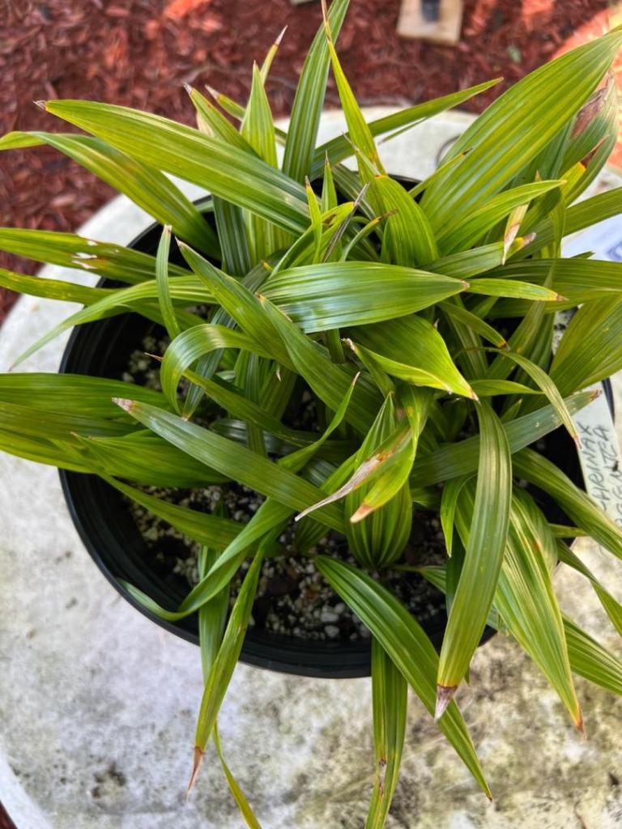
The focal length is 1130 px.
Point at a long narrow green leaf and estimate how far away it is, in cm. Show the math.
Position in the image: (479, 556)
Endpoints: (439, 716), (493, 412)
Size in the image = sqrt((493 - 439)^2 + (716 - 412)^2) = 309 px
Real size ≈ 13.0 cm
Depth = focal length * real size / size in the image = 1130 * 13.0 / 309 = 47.5 cm
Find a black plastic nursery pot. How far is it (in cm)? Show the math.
Position in the image: (168, 588)
Endpoints: (60, 369), (487, 638)
Size in the image = sqrt((487 - 60)^2 + (638 - 369)^2) = 505 px
Real size ≈ 26.0 cm
Depth = focal length * real size / size in the image = 1130 * 26.0 / 505 = 58.2 cm
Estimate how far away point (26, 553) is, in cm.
69.1
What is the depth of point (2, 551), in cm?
69.0
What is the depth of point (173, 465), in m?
0.55
